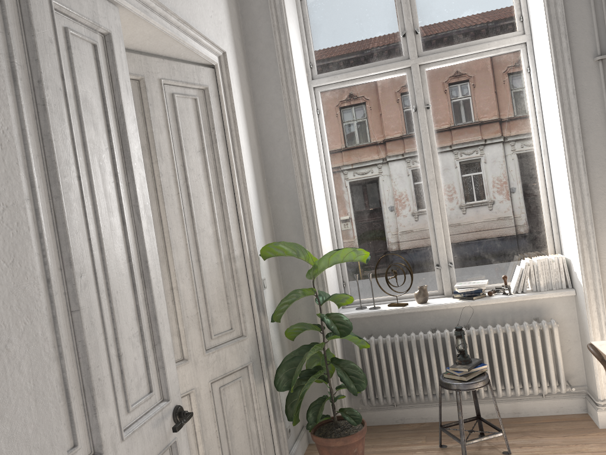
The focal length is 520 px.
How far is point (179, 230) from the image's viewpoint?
9.87 ft

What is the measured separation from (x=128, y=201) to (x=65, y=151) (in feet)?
1.38

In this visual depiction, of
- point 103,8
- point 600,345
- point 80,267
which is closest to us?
point 80,267

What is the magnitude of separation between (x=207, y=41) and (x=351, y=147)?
1.65 metres

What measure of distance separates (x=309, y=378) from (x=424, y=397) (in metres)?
1.04

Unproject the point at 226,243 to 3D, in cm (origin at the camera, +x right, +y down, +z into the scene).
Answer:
(-48, 7, 333)

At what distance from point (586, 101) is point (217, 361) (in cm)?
297

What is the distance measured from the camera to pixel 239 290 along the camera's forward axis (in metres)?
3.35

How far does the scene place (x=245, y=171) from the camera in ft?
12.0

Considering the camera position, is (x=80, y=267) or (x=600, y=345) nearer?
(x=80, y=267)

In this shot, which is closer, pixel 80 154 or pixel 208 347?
pixel 80 154

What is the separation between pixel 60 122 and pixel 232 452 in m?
2.22

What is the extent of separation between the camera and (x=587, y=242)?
361cm

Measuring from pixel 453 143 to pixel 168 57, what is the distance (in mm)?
2337

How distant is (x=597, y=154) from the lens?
140 inches

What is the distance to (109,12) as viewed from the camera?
2.26 metres

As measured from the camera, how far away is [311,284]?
407 cm

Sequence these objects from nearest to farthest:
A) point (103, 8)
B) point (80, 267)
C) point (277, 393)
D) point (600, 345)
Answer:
point (80, 267), point (103, 8), point (600, 345), point (277, 393)

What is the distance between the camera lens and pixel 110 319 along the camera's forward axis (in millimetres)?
1990

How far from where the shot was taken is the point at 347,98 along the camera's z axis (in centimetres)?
443

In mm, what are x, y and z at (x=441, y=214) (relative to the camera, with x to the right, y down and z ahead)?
(1135, -146, 4291)

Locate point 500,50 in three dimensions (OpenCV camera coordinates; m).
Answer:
(1.55, -1.43, 4.12)

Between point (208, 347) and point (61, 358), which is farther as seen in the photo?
point (208, 347)
